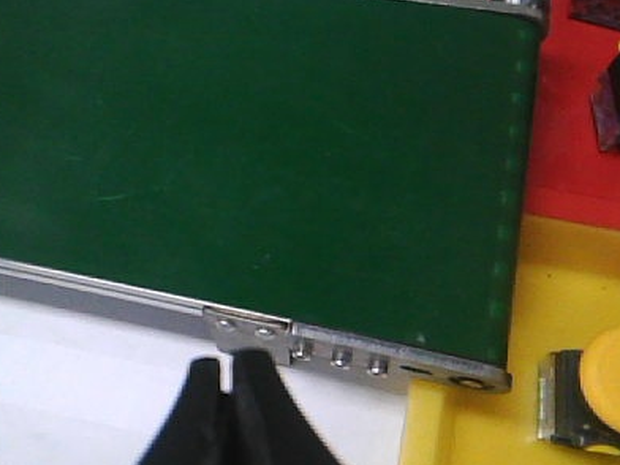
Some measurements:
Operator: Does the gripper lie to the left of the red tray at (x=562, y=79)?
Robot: yep
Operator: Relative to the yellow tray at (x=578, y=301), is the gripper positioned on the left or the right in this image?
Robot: left
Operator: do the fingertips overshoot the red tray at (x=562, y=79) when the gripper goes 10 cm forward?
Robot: nope
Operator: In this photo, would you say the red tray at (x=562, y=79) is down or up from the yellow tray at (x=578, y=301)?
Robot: up
